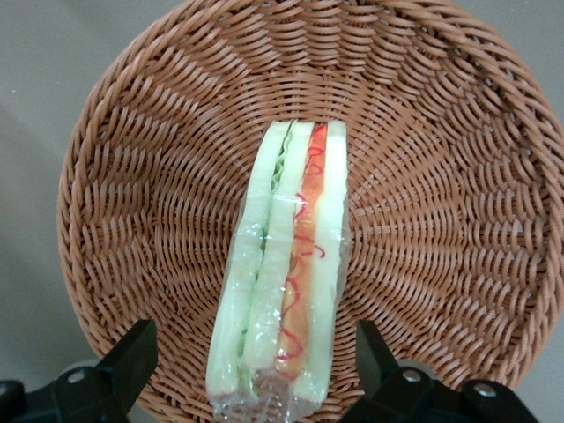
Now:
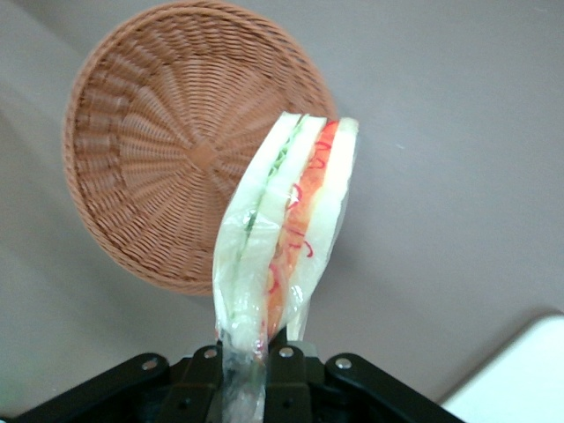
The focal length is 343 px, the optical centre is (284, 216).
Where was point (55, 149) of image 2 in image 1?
[37, 185]
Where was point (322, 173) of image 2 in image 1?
moved
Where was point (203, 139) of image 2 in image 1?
hidden
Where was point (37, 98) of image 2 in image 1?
[12, 97]
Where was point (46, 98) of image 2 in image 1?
[28, 99]
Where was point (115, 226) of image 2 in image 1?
hidden
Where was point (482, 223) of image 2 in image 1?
out of view
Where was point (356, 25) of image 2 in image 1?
out of view
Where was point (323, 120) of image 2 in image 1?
moved
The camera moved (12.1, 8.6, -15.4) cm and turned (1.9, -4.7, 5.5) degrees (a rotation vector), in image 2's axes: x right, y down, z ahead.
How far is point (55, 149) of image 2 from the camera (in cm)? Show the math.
Match in image 1: (37, 185)
Lens distortion: small
With the camera's turn undone = (37, 185) rotated by (-1.9, 4.7, -5.5) degrees = (77, 219)
Parallax in y = 219 - 149 = 70 px
Pixels from centre = 219 - 216 = 3 px
Depth = (focal length · move down - pixels from centre · move ahead) / parallax = (343 · 8.6 - 3 · (-15.4)) / 70 = (2949.8 - (-46.2)) / 70 = 2996 / 70 = 42.8 cm
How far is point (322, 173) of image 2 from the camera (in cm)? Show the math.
Match in image 1: it moved, so can't triangulate
Depth ≈ 17.9 cm
